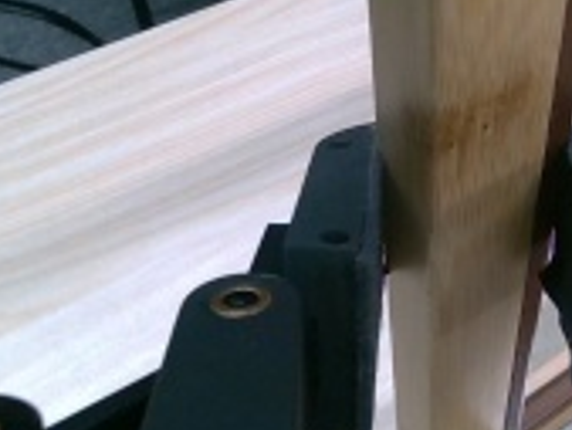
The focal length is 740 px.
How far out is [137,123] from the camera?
331 millimetres

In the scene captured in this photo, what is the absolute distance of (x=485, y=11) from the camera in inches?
2.85

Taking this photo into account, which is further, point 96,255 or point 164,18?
point 164,18

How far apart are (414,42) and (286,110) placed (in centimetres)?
25.8

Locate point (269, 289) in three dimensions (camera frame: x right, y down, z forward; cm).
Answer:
(-0.1, 0.7, 7.5)

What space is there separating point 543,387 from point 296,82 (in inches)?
8.37

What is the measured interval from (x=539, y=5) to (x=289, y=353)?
45 millimetres

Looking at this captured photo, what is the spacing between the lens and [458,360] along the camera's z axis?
0.388 ft

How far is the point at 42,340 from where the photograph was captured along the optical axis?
0.278 m

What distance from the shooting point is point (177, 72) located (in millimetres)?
347

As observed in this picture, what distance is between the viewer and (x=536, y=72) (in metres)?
0.081

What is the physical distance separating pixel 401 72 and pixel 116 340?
0.712 feet

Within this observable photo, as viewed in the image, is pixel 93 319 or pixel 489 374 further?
pixel 93 319

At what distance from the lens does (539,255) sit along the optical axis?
0.351 ft

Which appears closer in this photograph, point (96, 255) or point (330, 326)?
point (330, 326)

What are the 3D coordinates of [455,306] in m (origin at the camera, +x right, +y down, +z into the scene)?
(0.025, 0.013, 0.105)

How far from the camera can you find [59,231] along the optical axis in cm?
30.3

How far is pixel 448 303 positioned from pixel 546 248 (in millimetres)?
18

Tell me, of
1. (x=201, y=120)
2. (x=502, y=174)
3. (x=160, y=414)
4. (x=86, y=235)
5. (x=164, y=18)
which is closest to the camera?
(x=160, y=414)

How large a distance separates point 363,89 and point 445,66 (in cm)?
26.6

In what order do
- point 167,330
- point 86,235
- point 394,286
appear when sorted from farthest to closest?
1. point 86,235
2. point 167,330
3. point 394,286

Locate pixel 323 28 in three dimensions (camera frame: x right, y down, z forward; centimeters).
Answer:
(1.9, -9.2, 36.0)

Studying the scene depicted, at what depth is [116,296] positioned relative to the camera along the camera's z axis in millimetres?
286
